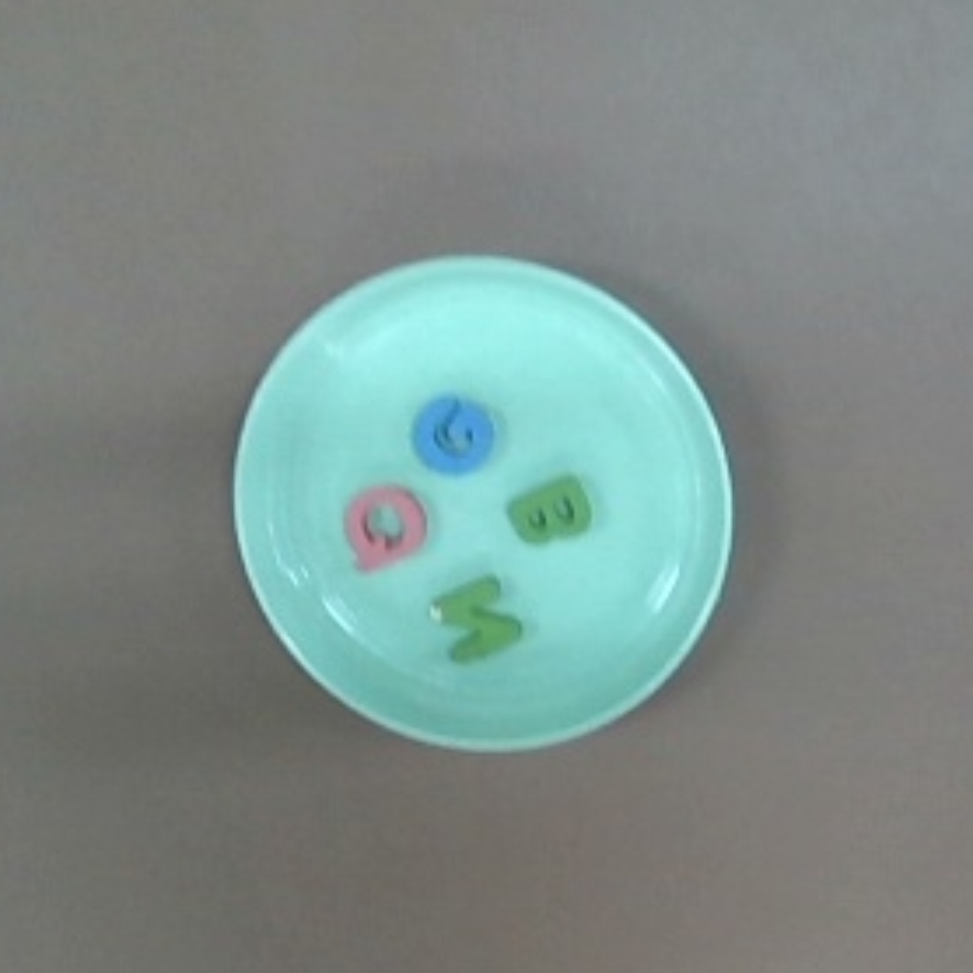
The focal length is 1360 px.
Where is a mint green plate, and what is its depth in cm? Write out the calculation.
Position in the image: (481, 460)
Opposite edges: (236, 502), (729, 502)
Size in the image = 729 - 236 = 493 px
True size ≈ 19.7 cm
Depth = focal length × true size / size in the image = 1360 × 19.7 / 493 = 54.3 cm
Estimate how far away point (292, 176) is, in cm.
52.6
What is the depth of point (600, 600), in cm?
57.3
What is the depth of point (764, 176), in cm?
52.9
